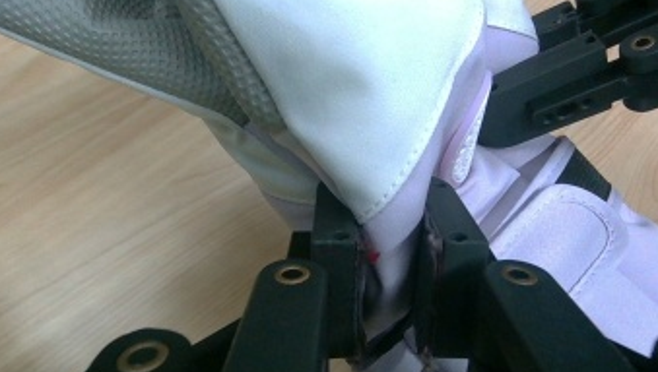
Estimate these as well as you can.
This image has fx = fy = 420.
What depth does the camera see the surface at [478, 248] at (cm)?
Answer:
7.4 centimetres.
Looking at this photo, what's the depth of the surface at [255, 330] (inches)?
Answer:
2.3 inches.
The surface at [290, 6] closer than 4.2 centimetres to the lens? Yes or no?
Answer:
No.
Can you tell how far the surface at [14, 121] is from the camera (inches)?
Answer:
9.7 inches.
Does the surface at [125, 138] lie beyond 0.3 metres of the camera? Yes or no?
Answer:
No.
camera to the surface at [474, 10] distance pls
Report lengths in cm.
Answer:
7.9 centimetres.
